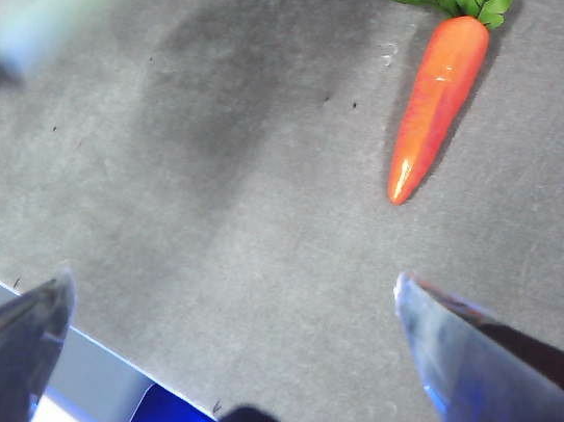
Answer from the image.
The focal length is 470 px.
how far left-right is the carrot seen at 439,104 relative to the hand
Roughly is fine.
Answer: Looks like 0.14 m right.
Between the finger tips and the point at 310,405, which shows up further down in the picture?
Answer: The point at 310,405 is further down in the picture.
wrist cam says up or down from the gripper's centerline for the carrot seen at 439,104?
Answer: It has to go up to point at the carrot seen at 439,104.
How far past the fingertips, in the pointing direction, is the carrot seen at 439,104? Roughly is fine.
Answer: Roughly 0.21 m.
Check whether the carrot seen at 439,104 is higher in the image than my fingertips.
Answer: Yes.
